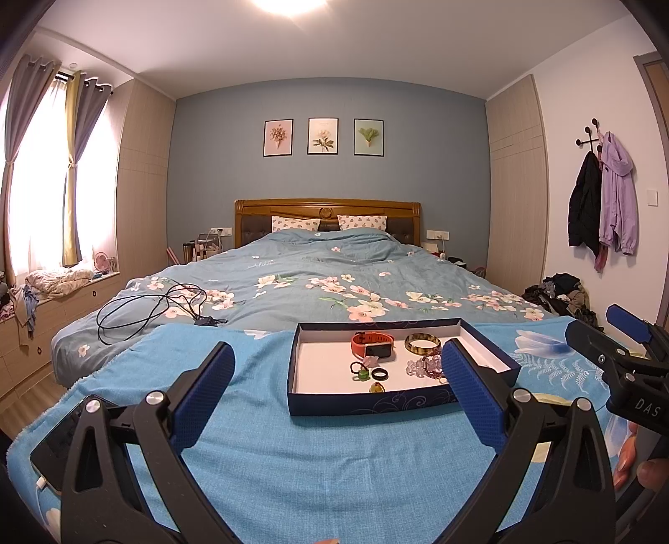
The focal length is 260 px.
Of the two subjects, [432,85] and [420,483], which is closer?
[420,483]

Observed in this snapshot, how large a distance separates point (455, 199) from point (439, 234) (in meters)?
0.417

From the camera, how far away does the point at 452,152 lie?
230.5cm

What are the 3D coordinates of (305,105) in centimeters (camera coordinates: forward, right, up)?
(221.1, -32.2, 165.3)

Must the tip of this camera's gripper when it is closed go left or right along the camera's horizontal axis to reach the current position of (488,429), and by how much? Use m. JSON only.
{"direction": "right", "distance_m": 0.049}

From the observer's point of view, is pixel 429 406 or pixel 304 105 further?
pixel 304 105

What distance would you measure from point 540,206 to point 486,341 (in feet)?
6.643

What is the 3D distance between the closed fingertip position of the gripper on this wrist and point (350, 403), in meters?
0.152

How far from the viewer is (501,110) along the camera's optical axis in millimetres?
1895

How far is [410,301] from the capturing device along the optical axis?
3.082 feet

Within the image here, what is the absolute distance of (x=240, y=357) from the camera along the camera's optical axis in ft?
1.120

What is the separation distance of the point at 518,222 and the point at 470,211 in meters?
0.592

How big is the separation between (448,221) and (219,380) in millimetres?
2696

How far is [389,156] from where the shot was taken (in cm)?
232.6

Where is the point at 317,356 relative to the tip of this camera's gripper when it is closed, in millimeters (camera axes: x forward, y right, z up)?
(237, -30, -94)

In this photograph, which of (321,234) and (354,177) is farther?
(354,177)

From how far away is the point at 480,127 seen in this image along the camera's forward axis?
2.232 metres

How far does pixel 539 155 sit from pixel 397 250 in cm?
155.1

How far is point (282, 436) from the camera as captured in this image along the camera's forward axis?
8.22 inches

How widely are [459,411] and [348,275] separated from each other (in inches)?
34.94

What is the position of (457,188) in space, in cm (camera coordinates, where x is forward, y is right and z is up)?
(238.1, 124.4, 84.2)

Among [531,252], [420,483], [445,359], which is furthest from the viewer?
[531,252]

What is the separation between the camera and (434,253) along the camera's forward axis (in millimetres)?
2437

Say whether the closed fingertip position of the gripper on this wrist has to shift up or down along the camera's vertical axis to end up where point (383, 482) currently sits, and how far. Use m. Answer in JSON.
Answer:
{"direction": "down", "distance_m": 0.141}

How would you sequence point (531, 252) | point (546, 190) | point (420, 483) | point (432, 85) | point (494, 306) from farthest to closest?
point (432, 85) > point (531, 252) > point (546, 190) > point (494, 306) > point (420, 483)

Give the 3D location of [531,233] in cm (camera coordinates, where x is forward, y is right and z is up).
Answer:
(175.8, 167.6, 31.5)

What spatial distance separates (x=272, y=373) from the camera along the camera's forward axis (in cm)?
31.4
